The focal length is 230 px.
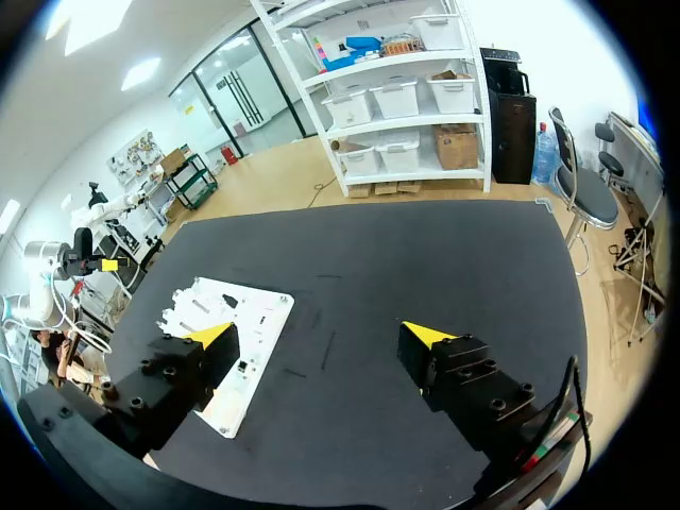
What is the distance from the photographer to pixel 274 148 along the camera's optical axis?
330.4cm

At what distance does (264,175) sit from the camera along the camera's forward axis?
2.602 metres

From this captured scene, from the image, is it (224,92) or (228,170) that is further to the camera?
(228,170)

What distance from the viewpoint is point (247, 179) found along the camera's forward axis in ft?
9.118

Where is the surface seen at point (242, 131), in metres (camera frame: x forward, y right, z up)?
(3.215, -1.417, 1.965)

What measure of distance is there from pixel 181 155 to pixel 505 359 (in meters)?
3.772

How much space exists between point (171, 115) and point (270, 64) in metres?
2.250

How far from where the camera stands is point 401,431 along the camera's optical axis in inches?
6.85

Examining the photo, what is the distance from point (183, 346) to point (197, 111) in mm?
4483

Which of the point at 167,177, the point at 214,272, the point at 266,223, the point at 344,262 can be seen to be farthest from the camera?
the point at 167,177

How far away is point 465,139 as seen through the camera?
1.072 m

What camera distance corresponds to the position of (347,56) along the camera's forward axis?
38.72 inches

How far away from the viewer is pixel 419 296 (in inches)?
11.11

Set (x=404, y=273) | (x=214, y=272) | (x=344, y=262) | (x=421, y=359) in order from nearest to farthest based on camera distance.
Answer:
(x=421, y=359) → (x=404, y=273) → (x=344, y=262) → (x=214, y=272)

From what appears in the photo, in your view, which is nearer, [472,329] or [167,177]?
[472,329]

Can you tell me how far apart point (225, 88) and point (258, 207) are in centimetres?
242.0

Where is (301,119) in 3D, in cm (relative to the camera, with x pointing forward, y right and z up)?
(290.2, -38.4, 189.1)

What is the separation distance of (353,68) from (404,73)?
0.482 metres

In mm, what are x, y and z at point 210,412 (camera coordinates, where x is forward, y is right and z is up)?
(249, -184, -261)

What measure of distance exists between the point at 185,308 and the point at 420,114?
57.60 inches

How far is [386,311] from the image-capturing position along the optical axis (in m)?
0.287

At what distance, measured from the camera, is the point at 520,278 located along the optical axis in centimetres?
22.7
